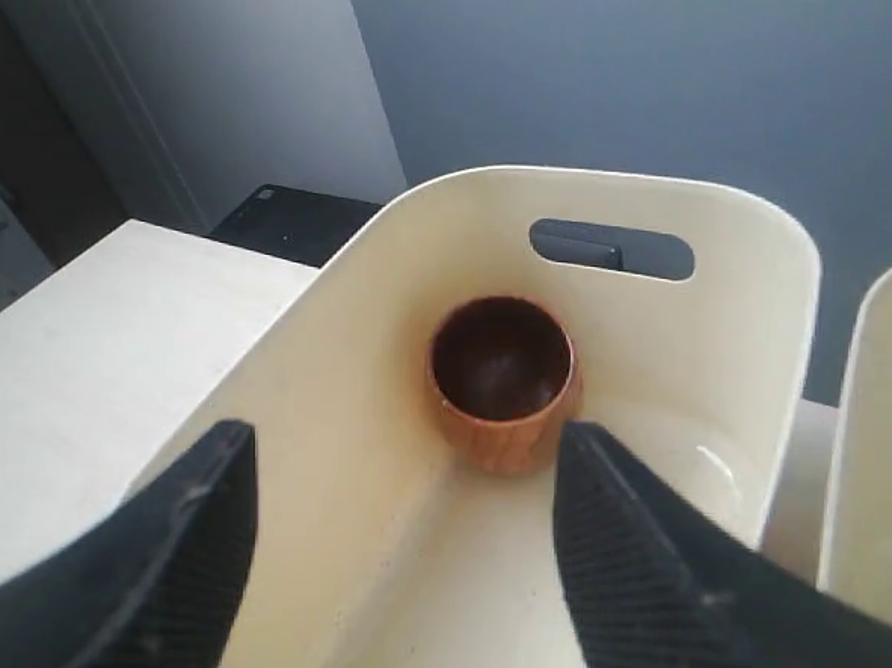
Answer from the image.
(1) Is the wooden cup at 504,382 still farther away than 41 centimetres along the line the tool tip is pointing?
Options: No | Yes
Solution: No
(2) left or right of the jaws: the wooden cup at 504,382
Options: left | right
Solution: right
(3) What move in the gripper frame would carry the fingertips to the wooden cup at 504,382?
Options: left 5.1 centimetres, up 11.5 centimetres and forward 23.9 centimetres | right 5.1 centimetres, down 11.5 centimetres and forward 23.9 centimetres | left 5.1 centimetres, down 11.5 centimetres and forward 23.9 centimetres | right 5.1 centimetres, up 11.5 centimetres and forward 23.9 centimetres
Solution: right 5.1 centimetres, down 11.5 centimetres and forward 23.9 centimetres
